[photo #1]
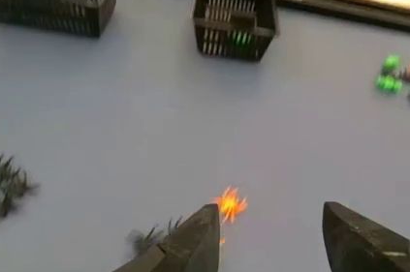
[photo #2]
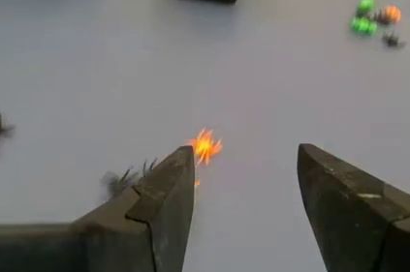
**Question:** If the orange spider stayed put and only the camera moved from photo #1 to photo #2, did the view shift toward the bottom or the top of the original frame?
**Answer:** the bottom

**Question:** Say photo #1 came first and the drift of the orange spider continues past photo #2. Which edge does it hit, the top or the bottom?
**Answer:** the top

